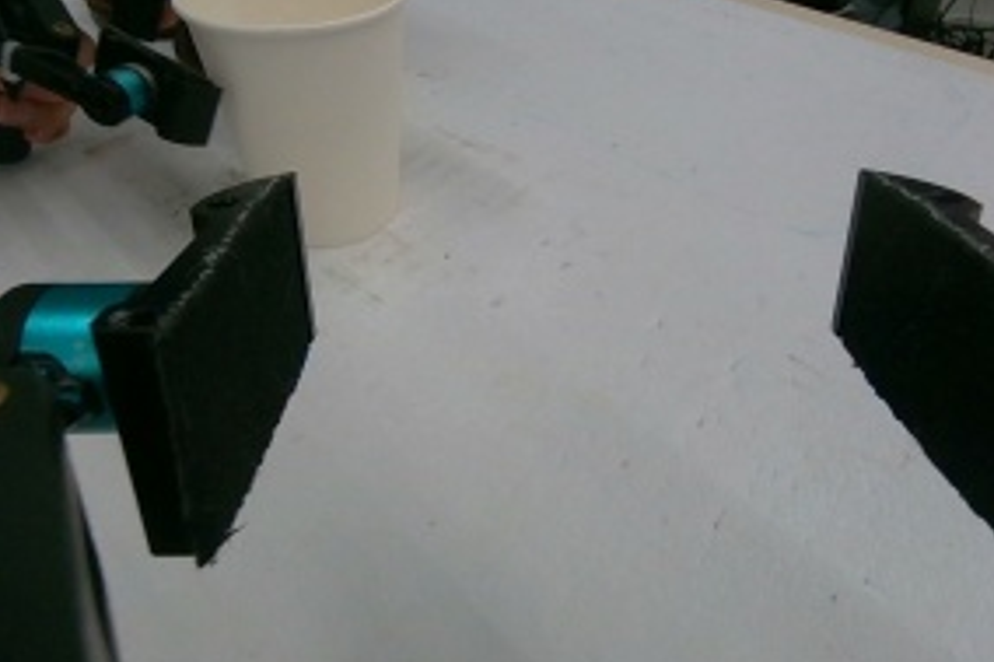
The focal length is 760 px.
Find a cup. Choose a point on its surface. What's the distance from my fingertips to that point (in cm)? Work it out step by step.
Where the fingertips would meet: pixel (573, 306), depth ≈ 11.2 cm
Cup: pixel (330, 106), depth ≈ 24.7 cm
Forward = object depth − fingertip depth = 24.7 − 11.2 = 13.5 cm
Right of the fingertips ≈ -6.8 cm
Down from the fingertips ≈ -5.7 cm
Total distance = √(forward² + right² + down²) = √(13.5² + (-6.8)² + (-5.7)²) = 16.2 cm
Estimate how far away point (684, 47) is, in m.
0.429
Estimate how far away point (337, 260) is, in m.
0.282
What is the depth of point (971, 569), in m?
0.190
